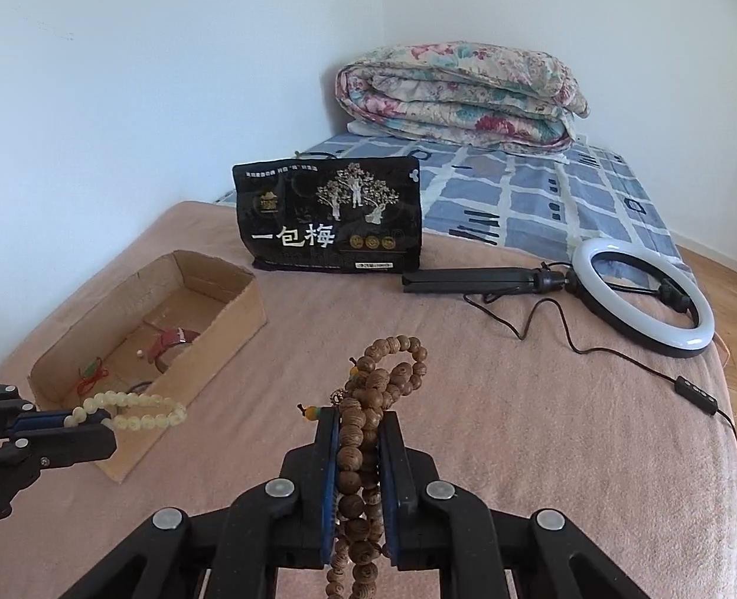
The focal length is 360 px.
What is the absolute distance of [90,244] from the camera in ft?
1.660

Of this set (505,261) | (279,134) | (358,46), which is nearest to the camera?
(505,261)

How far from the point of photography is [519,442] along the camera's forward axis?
0.900ft

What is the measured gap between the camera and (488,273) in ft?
1.371

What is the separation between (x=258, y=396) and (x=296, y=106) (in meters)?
0.901

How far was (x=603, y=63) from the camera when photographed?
956mm

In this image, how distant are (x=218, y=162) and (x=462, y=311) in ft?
2.152

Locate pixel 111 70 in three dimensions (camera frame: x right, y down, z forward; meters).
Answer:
(-0.444, -0.419, 0.426)

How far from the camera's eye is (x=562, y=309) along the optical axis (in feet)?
1.325

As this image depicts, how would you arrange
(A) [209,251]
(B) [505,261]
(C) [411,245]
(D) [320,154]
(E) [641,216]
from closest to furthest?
(C) [411,245] → (B) [505,261] → (A) [209,251] → (E) [641,216] → (D) [320,154]

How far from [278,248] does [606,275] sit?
0.474 meters

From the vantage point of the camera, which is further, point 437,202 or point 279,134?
point 279,134

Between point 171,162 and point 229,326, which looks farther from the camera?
point 171,162

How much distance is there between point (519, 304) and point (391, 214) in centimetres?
18.8

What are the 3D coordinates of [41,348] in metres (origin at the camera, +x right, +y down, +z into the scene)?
(-0.492, 0.064, 0.377)

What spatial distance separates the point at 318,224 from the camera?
0.448 metres

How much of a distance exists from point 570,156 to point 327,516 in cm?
125.6

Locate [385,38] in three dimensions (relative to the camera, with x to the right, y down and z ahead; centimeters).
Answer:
(8.7, -111.5, 125.7)

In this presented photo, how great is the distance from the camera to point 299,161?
1.332ft

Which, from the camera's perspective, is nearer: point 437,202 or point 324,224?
point 324,224

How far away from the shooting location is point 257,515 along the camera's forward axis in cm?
6.5

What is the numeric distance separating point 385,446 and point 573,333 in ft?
1.176

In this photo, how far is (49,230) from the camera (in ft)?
1.381
